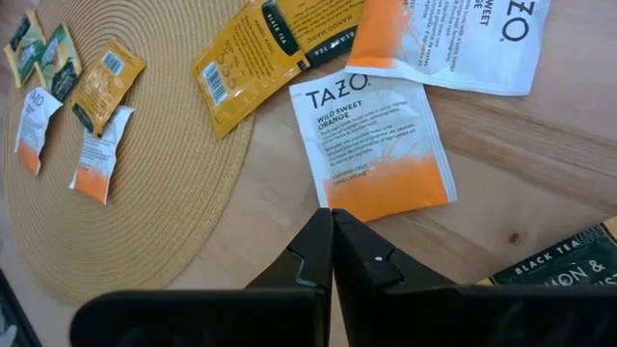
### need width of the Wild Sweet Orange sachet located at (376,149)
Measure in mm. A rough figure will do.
64

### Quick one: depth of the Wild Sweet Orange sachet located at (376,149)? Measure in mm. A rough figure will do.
152

